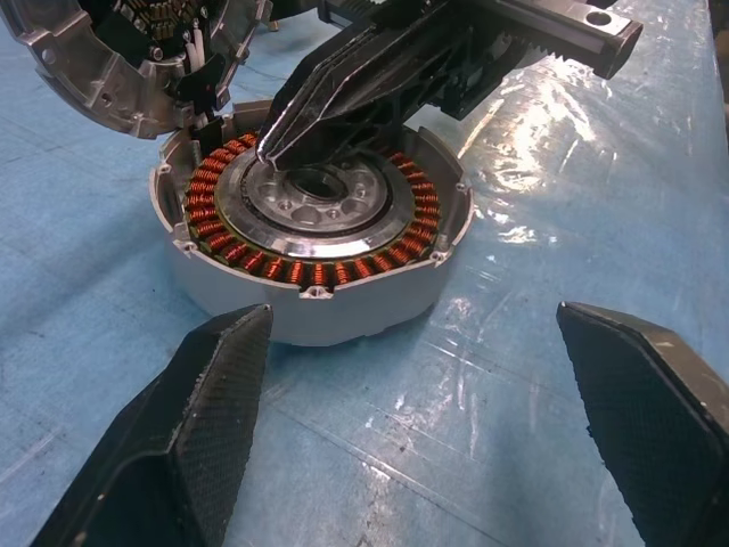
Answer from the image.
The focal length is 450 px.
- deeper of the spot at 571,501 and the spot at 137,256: spot at 137,256
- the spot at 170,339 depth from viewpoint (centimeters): 12.5
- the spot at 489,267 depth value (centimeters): 16.1
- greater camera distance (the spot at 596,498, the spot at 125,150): spot at 125,150
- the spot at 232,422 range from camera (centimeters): 7.6
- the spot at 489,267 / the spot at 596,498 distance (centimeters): 7.9
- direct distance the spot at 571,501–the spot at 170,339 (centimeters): 11.3
